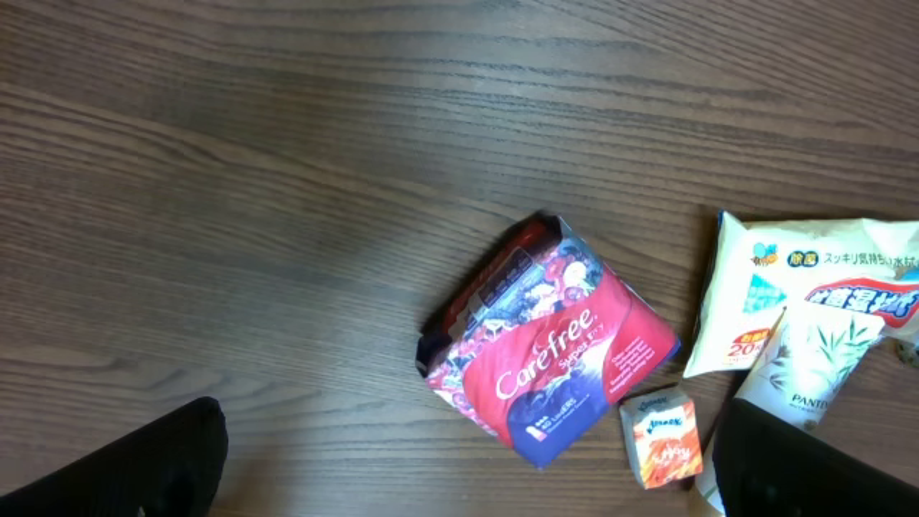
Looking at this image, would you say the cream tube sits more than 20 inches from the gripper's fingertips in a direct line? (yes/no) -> no
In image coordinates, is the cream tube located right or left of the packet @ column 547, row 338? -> right
